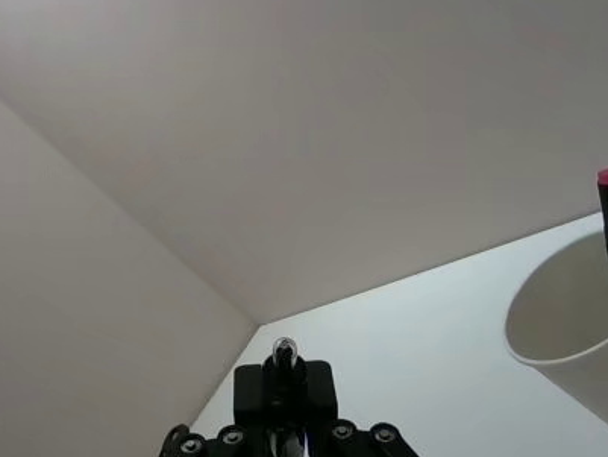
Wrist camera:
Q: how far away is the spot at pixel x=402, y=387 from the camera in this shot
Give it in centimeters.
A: 60.4 centimeters
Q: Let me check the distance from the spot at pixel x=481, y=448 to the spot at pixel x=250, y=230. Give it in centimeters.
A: 47.6 centimeters
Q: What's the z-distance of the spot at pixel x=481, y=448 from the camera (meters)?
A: 0.468 meters
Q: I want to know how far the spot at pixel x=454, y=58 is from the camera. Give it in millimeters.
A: 513 millimeters
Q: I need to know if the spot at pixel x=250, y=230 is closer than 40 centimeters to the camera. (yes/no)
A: no
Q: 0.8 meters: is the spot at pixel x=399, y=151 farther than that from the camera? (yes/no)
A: no
